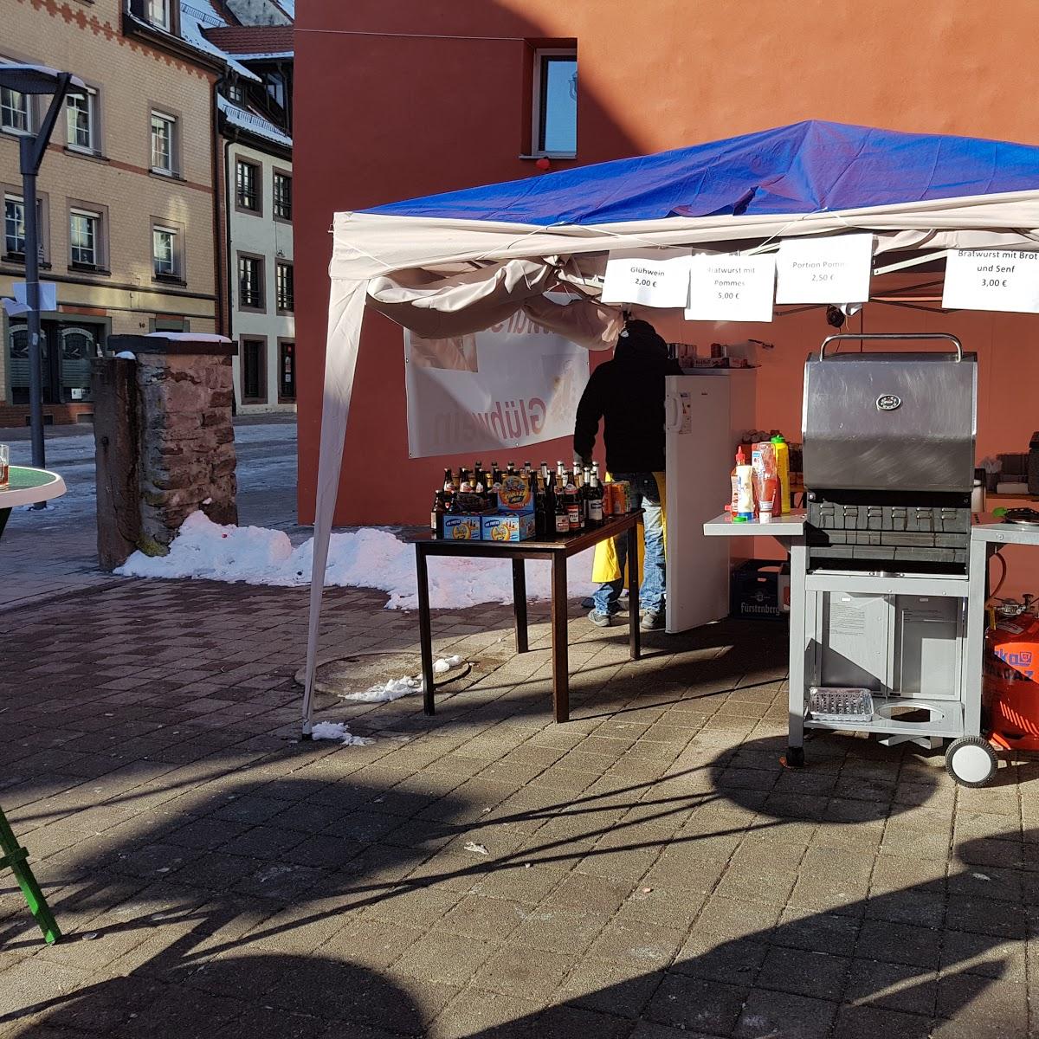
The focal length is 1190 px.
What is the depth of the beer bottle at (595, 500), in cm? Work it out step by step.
Edge pixels: (595, 467), (595, 526)
Real size ≈ 30.1 cm
Size in the image = 526 - 467 = 59 px
Distance = focal length * real size / size in the image = 1190 * 30.1 / 59 = 607.1 cm
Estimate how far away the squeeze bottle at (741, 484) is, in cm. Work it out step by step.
Edge pixels: (742, 446), (741, 522)
Real size ≈ 31.6 cm
Size in the image = sqrt((742 - 741)^2 + (522 - 446)^2) = 76 px
Distance = focal length * real size / size in the image = 1190 * 31.6 / 76 = 494.8 cm
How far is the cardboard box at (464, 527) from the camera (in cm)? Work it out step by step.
Edge pixels: (443, 527), (481, 527)
Real size ≈ 17.7 cm
Size in the image = 481 - 443 = 38 px
Distance = focal length * real size / size in the image = 1190 * 17.7 / 38 = 554.3 cm
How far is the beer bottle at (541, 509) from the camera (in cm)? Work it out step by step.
Edge pixels: (540, 471), (542, 538)
Real size ≈ 32.4 cm
Size in the image = sqrt((542 - 540)^2 + (538 - 471)^2) = 67 px
Distance = focal length * real size / size in the image = 1190 * 32.4 / 67 = 575.5 cm
